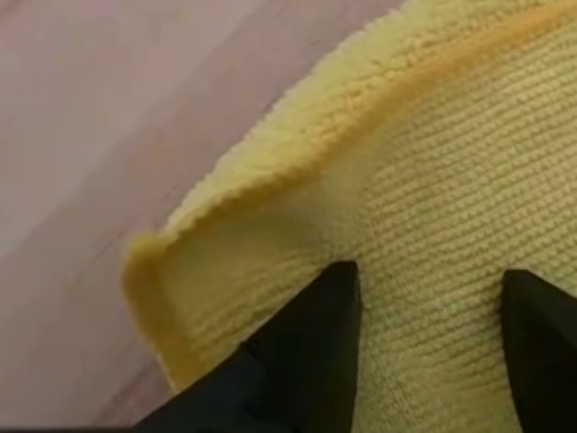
Could you check if the surface at column 495, row 351 is closer to the camera than 23cm? Return a boolean.
true

What's the camera's distance to the surface at column 538, row 16, in centimeters? No need to be exact.
Estimated at 12cm.

What's the spatial distance between the surface at column 101, row 272 and the surface at column 479, row 73, in centimeters? No need to be exact.
They're about 8cm apart.

Along the viewing direction, how far away is the surface at column 501, row 67, in centimeters? No need to be exact.
Looks like 12cm.

is the surface at column 430, row 83 closer than 6.2cm to the camera
Return a boolean.
false

I'd like the distance from the camera to the surface at column 479, row 73. In centimeters, please. No need to be exact.
12cm or so.

